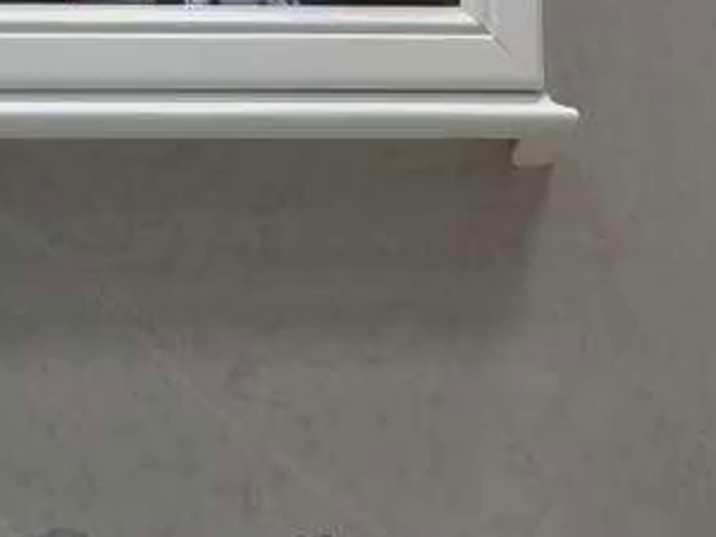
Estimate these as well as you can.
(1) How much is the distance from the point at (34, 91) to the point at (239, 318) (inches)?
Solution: Approximately 7.6 in.
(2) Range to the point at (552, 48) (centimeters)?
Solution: Approximately 66.7 cm.
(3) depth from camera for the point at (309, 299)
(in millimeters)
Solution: Approximately 670 mm.
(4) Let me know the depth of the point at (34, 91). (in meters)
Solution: Approximately 0.585 m.
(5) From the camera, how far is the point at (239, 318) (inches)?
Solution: Approximately 26.5 in.
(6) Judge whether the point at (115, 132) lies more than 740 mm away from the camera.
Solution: No.
